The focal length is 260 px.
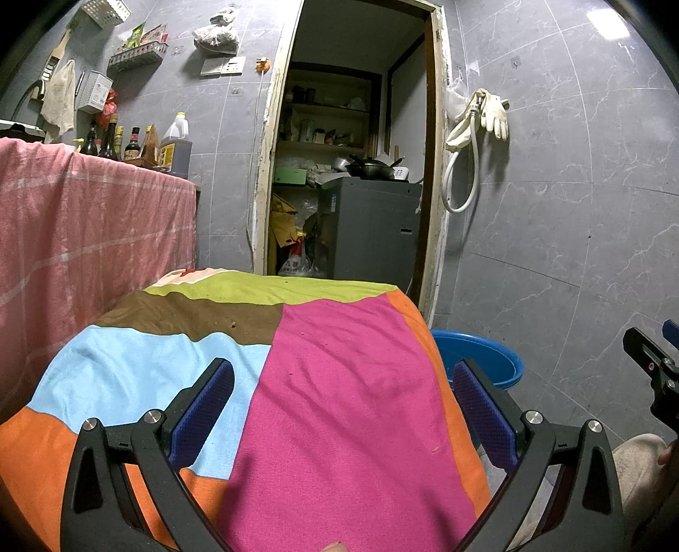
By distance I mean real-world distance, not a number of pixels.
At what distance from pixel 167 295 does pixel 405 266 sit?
1275 millimetres

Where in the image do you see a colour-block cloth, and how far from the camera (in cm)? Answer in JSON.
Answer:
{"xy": [340, 382], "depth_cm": 22.7}

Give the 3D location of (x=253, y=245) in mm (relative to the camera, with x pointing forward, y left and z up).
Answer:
(892, 314, 147)

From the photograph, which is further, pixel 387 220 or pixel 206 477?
pixel 387 220

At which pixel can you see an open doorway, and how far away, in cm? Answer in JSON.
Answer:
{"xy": [352, 148], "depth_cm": 204.5}

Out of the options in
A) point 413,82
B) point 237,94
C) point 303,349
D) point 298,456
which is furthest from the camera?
point 413,82

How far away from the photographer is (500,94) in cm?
67.8

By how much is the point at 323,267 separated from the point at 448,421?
141.3 centimetres

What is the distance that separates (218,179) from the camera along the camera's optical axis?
2.594 feet

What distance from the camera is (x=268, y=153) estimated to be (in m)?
0.816

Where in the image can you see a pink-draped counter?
[85,237]

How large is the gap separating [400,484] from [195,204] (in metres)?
0.873

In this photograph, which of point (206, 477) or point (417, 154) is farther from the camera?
point (417, 154)

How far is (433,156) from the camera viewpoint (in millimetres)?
998

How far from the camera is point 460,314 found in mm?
1063

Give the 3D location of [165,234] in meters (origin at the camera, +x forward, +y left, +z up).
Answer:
(0.527, 0.431, 0.127)

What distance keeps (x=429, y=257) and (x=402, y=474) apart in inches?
41.03

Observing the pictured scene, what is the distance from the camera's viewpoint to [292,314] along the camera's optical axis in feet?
1.210

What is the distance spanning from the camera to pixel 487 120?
671mm

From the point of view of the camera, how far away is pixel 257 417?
159mm
